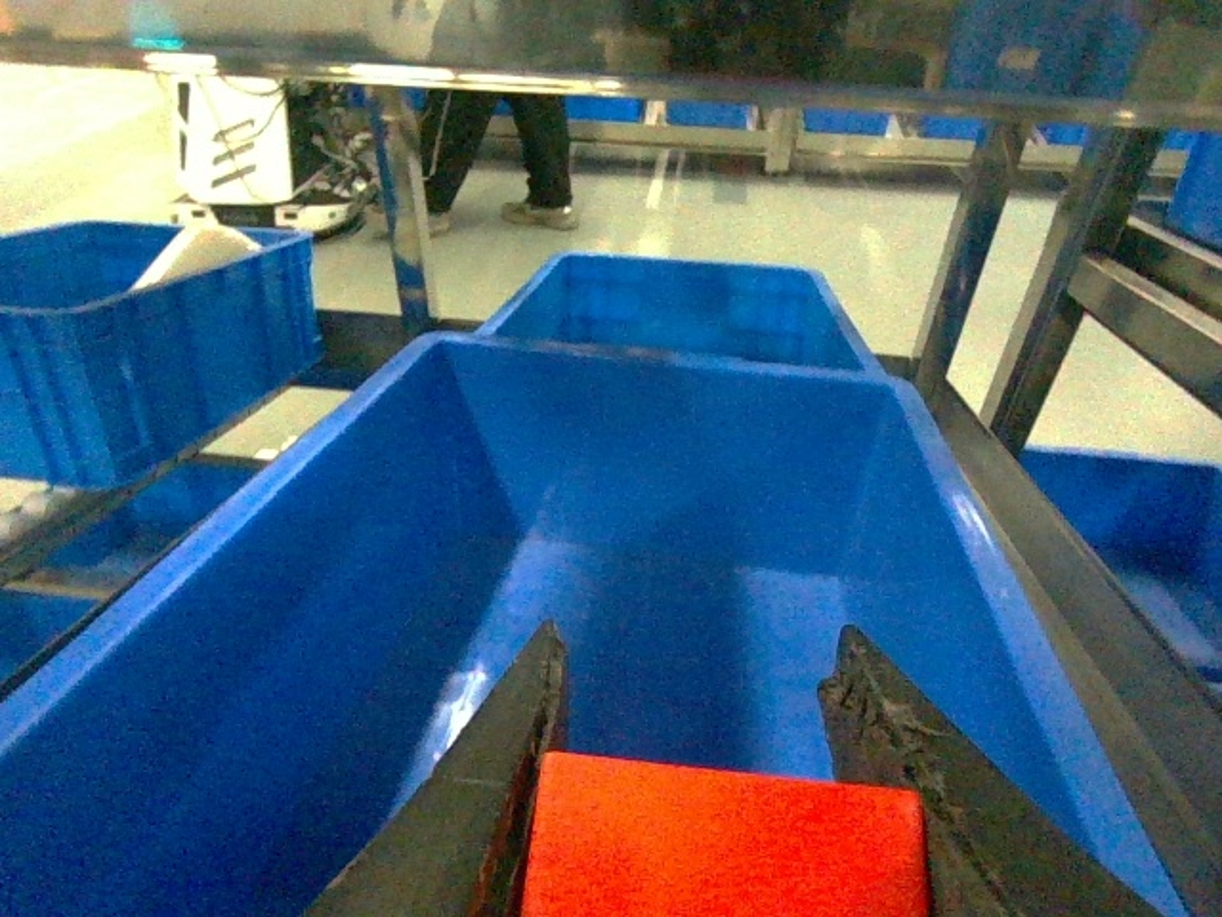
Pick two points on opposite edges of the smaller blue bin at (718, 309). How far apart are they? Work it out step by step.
Actual size ~ 32.8 cm
Edges: (522, 290), (851, 322)
Size in the image = sqrt((851 - 522)**2 + (322 - 290)**2) = 331 px
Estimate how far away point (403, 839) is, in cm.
6.3
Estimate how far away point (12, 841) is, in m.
0.232
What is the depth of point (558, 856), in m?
0.065
